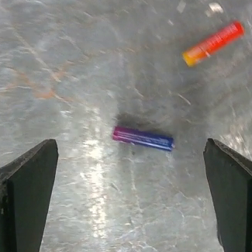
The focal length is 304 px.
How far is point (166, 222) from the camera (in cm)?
22.1
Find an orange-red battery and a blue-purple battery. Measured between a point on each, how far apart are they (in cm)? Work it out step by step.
Orange-red battery: pixel (213, 42), depth ≈ 19.9 cm
Blue-purple battery: pixel (143, 138), depth ≈ 21.2 cm
Offset across the image ≈ 7.9 cm
Depth offset = 21.2 - 19.9 = 1.3 cm
Straight-line distance = √(offset across the image² + depth offset²) = √(7.9² + 1.3²) = 8.0 cm
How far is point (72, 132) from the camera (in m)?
0.226
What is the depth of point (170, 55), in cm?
21.2
